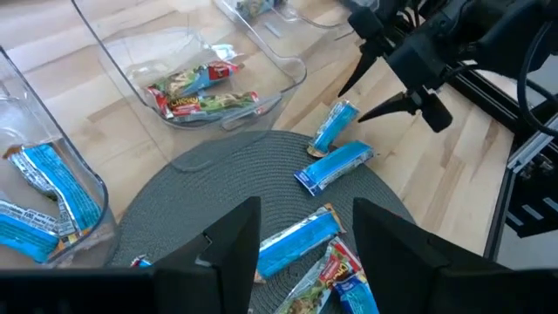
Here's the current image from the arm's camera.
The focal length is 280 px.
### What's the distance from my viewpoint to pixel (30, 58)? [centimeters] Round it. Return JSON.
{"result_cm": 34}

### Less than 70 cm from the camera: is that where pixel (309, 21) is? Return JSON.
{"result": true}

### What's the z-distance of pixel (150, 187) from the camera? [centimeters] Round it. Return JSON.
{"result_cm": 31}

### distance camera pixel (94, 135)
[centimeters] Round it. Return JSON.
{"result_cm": 32}

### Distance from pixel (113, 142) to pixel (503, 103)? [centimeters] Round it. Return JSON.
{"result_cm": 70}

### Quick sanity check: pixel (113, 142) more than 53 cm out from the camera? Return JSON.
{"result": false}

